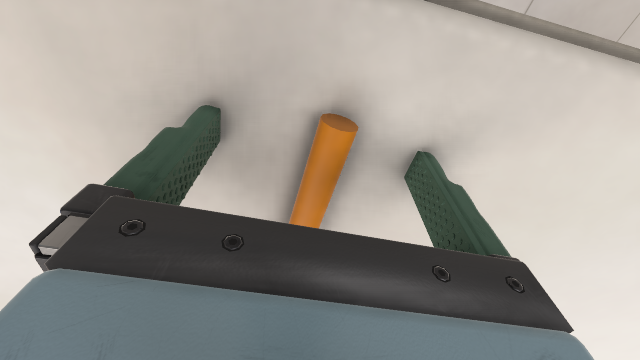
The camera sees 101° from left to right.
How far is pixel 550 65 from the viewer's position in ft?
0.41

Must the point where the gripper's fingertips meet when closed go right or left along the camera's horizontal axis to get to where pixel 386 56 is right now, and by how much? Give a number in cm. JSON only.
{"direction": "right", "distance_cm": 3.1}

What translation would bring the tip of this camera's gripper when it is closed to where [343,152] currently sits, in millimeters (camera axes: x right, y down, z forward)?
(12, 6, -19)

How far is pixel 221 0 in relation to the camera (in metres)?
0.11

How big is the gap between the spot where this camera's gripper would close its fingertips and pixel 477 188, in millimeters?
105

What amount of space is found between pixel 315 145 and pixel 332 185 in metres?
0.03

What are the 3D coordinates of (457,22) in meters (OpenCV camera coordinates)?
(0.060, -0.069, 0.116)

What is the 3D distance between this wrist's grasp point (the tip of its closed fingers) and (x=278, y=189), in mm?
42

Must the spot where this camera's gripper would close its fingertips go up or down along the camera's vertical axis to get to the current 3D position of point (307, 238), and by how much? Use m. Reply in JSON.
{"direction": "down", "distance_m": 0.034}

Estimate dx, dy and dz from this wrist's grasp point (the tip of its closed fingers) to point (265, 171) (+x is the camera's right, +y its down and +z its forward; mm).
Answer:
(-33, 14, 11)

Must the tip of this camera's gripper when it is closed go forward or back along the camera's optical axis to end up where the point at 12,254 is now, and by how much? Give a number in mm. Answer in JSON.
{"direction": "forward", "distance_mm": 58}

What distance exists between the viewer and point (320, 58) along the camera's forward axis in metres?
0.12

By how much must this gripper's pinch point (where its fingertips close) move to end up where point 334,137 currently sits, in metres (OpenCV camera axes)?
(0.007, -0.001, -0.025)

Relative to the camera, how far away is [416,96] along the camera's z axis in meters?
0.14

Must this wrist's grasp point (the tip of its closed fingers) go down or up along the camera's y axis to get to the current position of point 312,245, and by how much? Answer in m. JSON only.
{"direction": "down", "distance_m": 0.035}

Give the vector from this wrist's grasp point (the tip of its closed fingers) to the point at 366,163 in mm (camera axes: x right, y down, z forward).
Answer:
(28, 10, 7)

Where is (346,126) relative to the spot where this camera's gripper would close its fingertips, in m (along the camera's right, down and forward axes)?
(0.013, -0.007, -0.021)

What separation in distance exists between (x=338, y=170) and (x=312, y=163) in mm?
14

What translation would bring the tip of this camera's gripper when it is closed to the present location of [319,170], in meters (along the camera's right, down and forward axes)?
(0.000, 0.015, -0.013)

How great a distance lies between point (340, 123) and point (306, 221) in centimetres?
6.2
